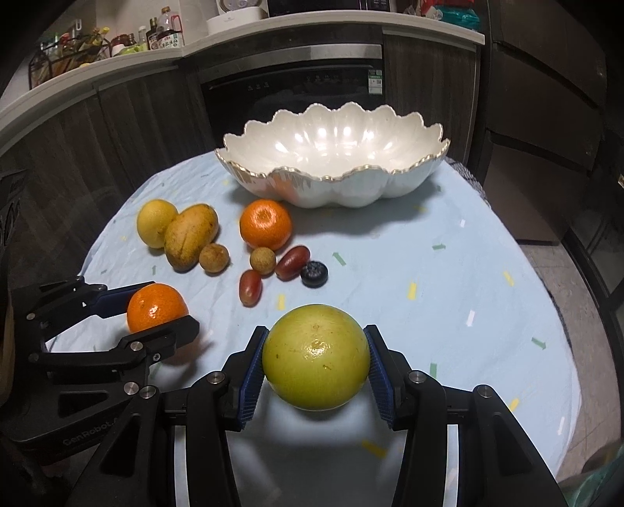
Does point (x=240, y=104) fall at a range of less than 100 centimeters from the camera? Yes.
